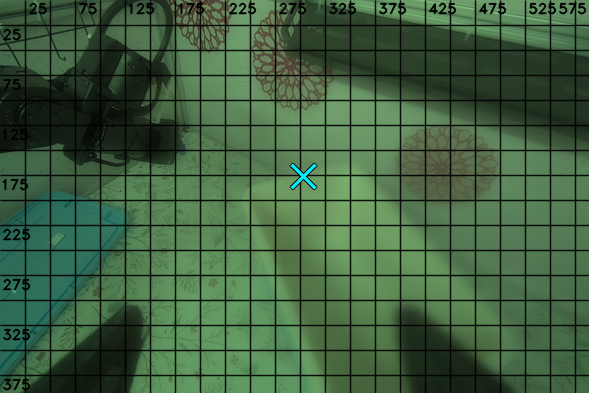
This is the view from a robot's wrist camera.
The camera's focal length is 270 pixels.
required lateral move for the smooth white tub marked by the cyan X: right
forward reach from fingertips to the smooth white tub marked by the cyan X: 36 cm
